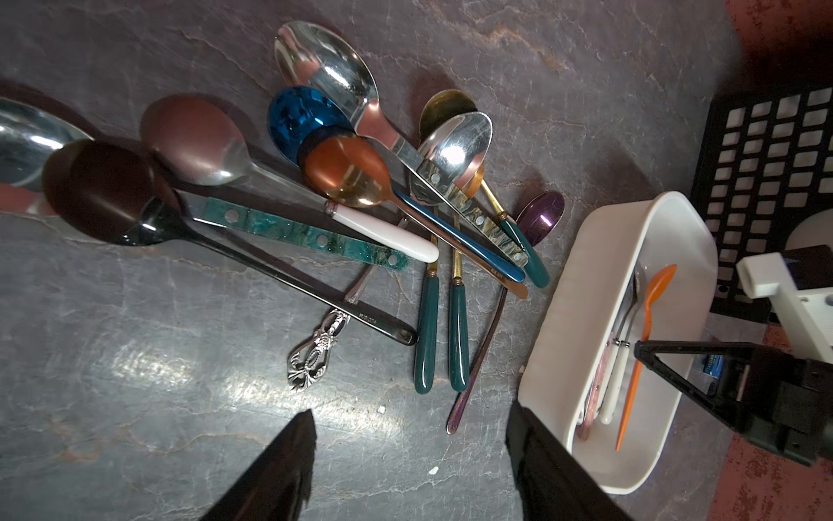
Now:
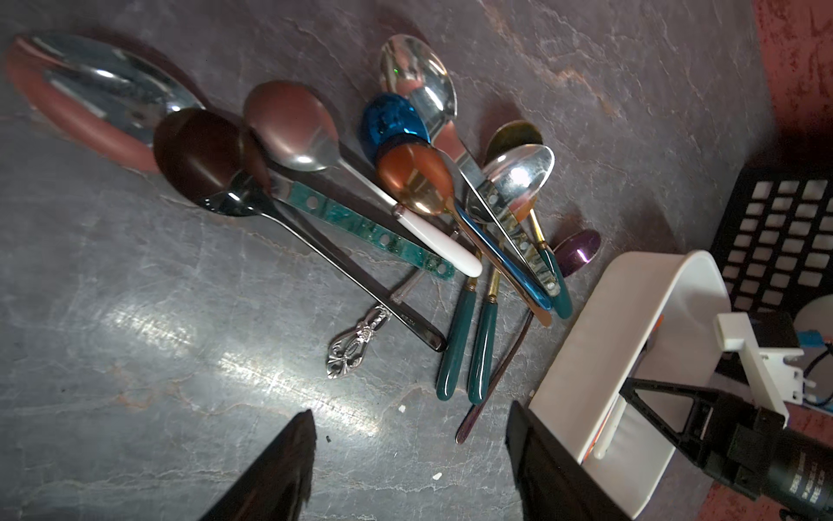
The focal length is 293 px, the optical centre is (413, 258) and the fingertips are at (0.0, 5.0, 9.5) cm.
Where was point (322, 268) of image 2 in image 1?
[263, 282]
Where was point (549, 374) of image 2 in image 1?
[536, 347]
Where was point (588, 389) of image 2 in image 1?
[575, 354]
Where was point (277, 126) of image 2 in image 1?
[182, 145]
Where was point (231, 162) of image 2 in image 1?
[136, 190]
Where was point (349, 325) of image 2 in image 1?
[305, 335]
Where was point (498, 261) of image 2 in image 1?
[455, 241]
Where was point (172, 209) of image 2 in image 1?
[82, 249]
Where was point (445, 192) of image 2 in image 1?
[382, 181]
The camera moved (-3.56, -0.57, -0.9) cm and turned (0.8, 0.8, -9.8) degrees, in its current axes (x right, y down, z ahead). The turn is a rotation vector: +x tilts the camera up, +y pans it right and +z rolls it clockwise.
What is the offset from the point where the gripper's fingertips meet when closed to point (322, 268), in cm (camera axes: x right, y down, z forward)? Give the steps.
Match in image 1: (263, 282)
Lens distortion: small
With the camera's turn undone = (263, 282) rotated by (-0.8, -0.8, 9.8) degrees = (255, 260)
Disparity in x = 255 - 322 = -67 px
Pixels from centre = 255 - 413 = -158 px
Depth = (focal length * move right - pixels from centre * move ahead) / disparity = (293 * (-3.56) - (-158) * (-0.9)) / (-67) = (-1043.08 - 142.2) / (-67) = -1185.28 / (-67) = 17.7 cm
Right of the camera = (x - centre x) * depth / focal length = (322 - 413) * 17.7 / 293 = -5.5 cm
Down from the camera = (y - centre y) * depth / focal length = (268 - 258) * 17.7 / 293 = 0.6 cm
Offset = (right, down, depth) - fingertips = (-5.5, 0.6, 17.7) - (0.0, 5.0, 9.5) = (-5.5, -4.4, 8.2) cm
If I closed now, would that point be between the fingertips? no
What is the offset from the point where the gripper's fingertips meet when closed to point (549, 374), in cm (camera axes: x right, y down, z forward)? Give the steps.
Match in image 1: (536, 347)
Lens distortion: small
With the camera's turn undone = (536, 347) rotated by (-0.8, -0.8, 9.8) degrees = (515, 370)
Disparity in x = 515 - 549 = -34 px
Pixels from centre = 515 - 413 = 102 px
Depth = (focal length * move right - pixels from centre * move ahead) / disparity = (293 * (-3.56) - 102 * (-0.9)) / (-34) = (-1043.08 - (-91.8)) / (-34) = -951.28 / (-34) = 28.0 cm
Right of the camera: about 12.9 cm
Down from the camera: about 10.4 cm
Offset = (right, down, depth) - fingertips = (12.9, 10.4, 28.0) - (0.0, 5.0, 9.5) = (12.9, 5.4, 18.5) cm
If I closed now, would that point be between the fingertips? no
